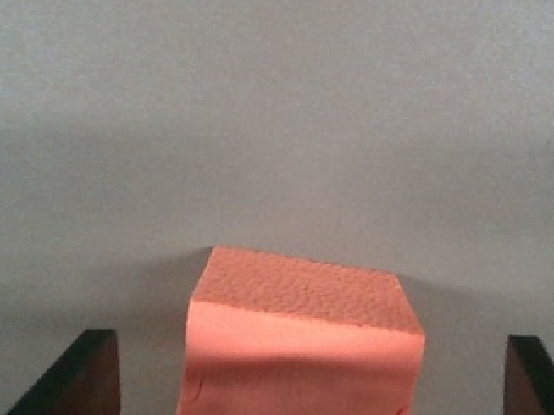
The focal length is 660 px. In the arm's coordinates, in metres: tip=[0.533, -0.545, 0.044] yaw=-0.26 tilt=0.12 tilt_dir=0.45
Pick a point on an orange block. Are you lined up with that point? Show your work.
Orange block: pixel (299, 312)
Spot straight below the gripper: (313, 372)
Error right in the picture ≈ -0.003 m
Error up in the picture ≈ 0.019 m
Picture right, in the arm's axes = (cos(yaw), sin(yaw)) = (cos(-0.26), sin(-0.26)) = (0.966, -0.257)
Picture up, in the arm's axes = (-sin(yaw), cos(yaw)) = (0.257, 0.966)
Move = error right * picture right + error up * picture up = -0.003 * (0.966, -0.257) + 0.019 * (0.257, 0.966) = (0.002, 0.019) m
Target = tip + move = (0.533, -0.545) + (0.002, 0.019) = (0.535, -0.526) m
Distance to move = sqrt(0.002^2 + 0.019^2) = 0.019 m
Lined up (within 0.02 m)? 0.019 < 0.02, so yes
